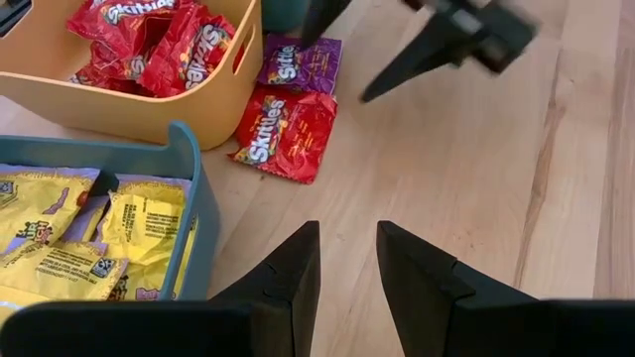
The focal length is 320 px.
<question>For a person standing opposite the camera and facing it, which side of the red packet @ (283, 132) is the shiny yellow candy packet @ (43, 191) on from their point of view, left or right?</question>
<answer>right</answer>
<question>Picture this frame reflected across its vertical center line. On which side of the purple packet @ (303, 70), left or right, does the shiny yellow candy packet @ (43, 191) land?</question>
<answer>right</answer>
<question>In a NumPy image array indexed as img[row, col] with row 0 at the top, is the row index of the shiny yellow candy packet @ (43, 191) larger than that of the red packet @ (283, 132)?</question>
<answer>yes</answer>
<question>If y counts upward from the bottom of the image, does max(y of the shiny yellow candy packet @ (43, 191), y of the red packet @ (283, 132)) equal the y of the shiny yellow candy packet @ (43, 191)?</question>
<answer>no</answer>
